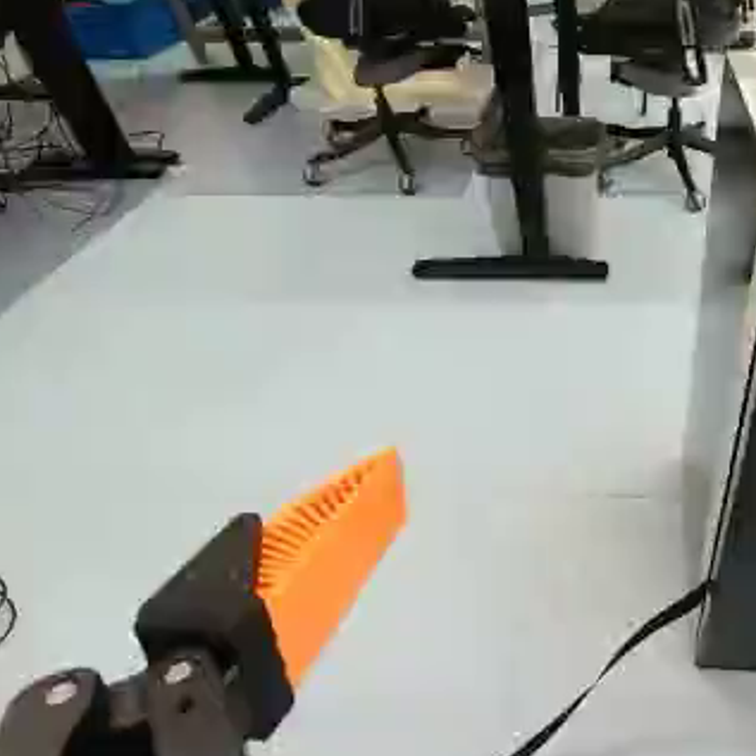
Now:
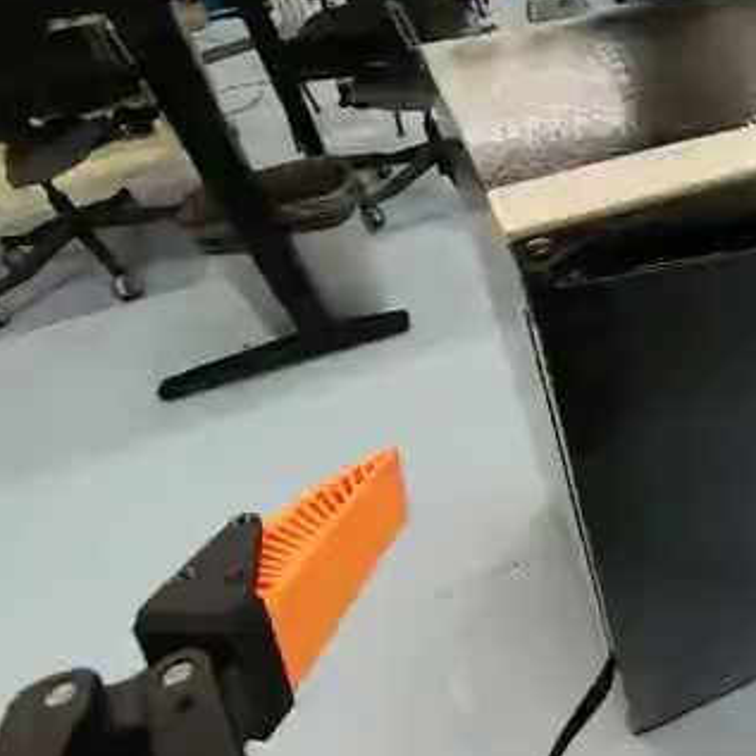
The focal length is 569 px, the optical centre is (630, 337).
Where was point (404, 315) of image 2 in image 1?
[605, 266]
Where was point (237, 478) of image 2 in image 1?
[450, 350]
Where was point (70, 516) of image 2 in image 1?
[332, 336]
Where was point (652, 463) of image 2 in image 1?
out of view
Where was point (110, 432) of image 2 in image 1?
[372, 287]
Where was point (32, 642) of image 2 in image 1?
[287, 413]
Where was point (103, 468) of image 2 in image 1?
[362, 311]
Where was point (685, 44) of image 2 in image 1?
out of view
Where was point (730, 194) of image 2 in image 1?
out of view
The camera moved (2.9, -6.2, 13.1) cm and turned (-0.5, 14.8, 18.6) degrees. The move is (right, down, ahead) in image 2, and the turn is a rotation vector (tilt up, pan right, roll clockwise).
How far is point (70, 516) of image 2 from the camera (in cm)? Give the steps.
In image 1: (332, 336)
Lens distortion: too large to triangulate
Depth ≈ 109.8 cm
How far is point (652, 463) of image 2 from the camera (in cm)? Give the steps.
In image 1: out of view, so can't triangulate
Depth ≈ 38.9 cm
